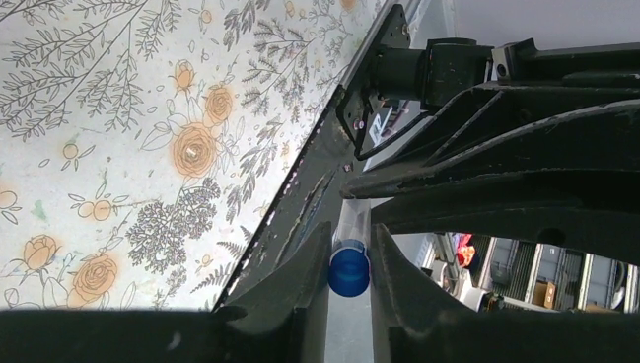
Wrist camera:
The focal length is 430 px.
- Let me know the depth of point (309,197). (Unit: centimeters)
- Roughly 46.9 centimeters.
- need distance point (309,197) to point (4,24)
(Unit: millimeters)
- 305 millimeters
